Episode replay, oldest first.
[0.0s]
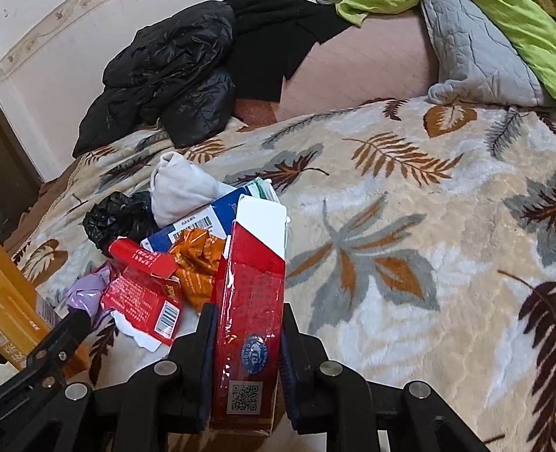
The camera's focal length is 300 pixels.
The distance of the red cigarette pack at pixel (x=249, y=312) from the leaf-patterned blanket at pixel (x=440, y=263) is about 0.20m.
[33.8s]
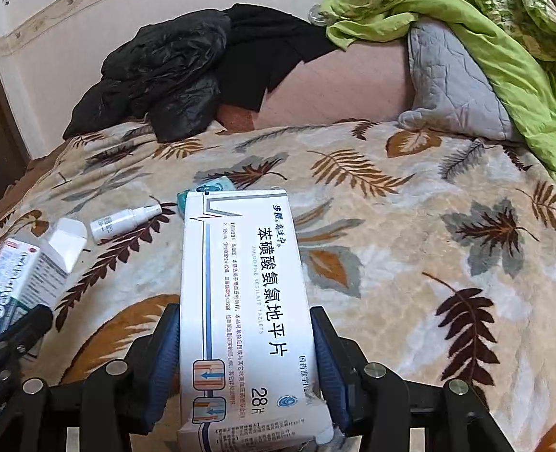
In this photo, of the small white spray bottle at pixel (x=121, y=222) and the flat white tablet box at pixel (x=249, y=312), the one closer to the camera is the flat white tablet box.
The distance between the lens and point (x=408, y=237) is 0.30m.
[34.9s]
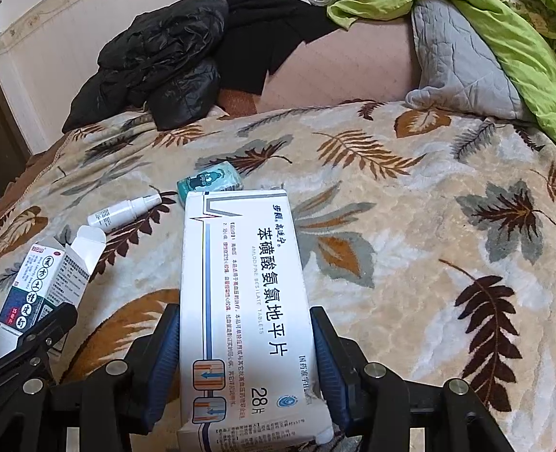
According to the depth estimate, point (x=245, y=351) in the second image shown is 0.10m from the camera.
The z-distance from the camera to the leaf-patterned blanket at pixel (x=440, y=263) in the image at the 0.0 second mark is 0.22m.
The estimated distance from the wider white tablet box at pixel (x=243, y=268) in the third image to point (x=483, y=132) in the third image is 0.52m.
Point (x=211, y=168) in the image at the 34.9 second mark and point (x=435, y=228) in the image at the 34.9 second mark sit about 0.27m from each other.
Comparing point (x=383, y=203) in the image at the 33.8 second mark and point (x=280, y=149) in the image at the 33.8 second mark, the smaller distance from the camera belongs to point (x=383, y=203) in the image at the 33.8 second mark.
